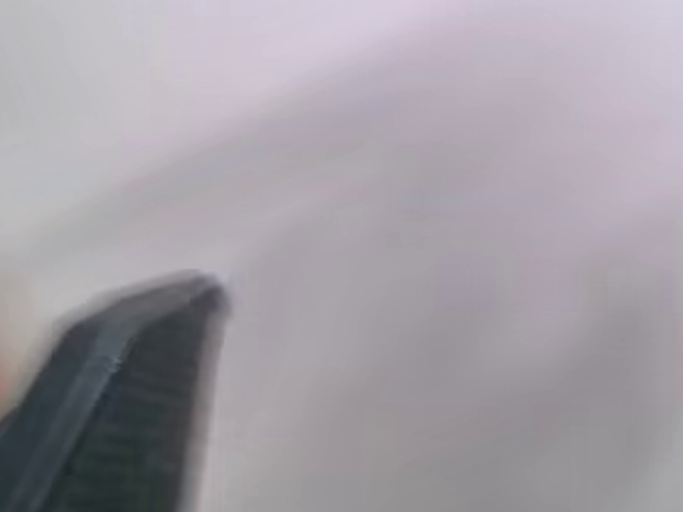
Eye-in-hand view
From where the picture was taken, the spot at pixel (3, 429) is about 6.5 cm away.
The spot at pixel (182, 375) has a depth from the camera of 8.6 cm.
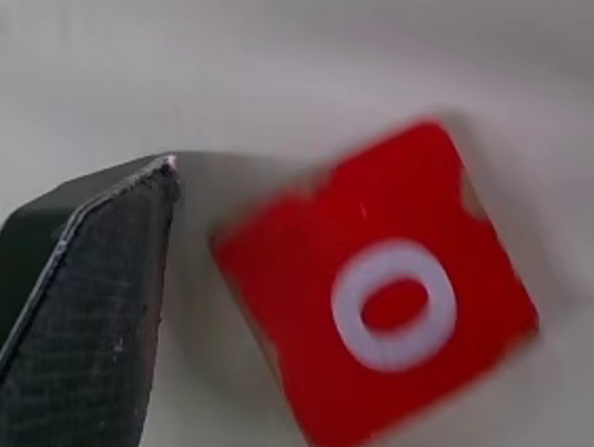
From where the picture was taken, the loose red block located at (375, 313) is about 9.7 cm away.
The spot at pixel (416, 55) has a depth from the camera of 10.4 cm.
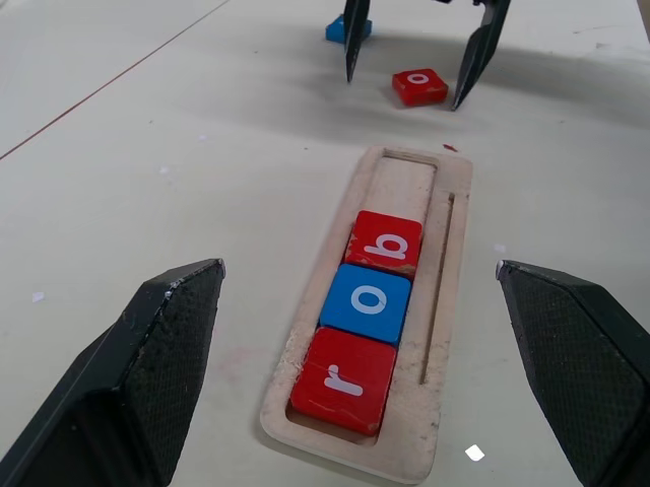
From where the picture was taken, the blue block located at (335, 30) is about 32.3 cm away.
The spot at pixel (558, 339) has a depth from the camera of 7.7 cm.
